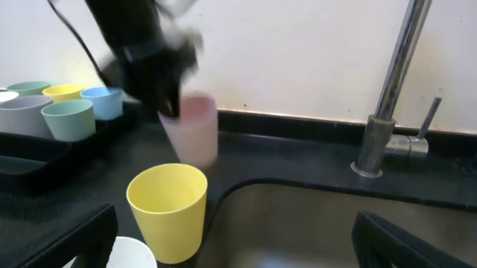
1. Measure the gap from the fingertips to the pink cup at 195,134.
approx 9.3 inches
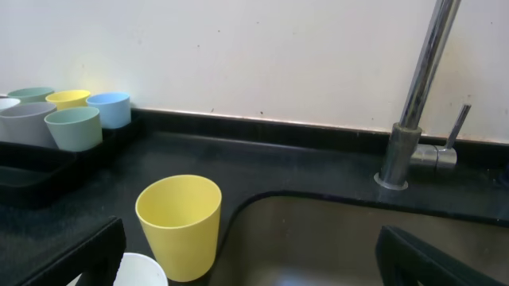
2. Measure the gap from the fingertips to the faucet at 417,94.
approx 12.9 inches
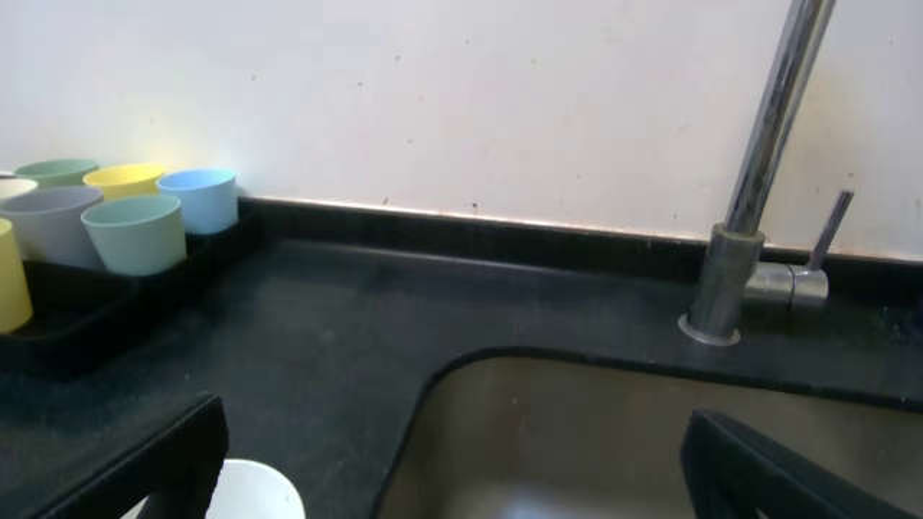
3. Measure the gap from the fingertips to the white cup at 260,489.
approx 4.7 inches
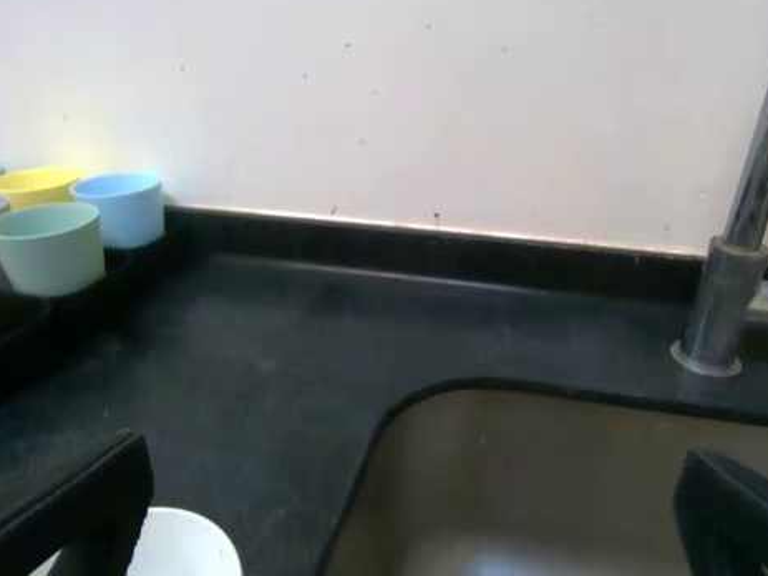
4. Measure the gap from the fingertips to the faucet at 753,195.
approx 12.8 inches
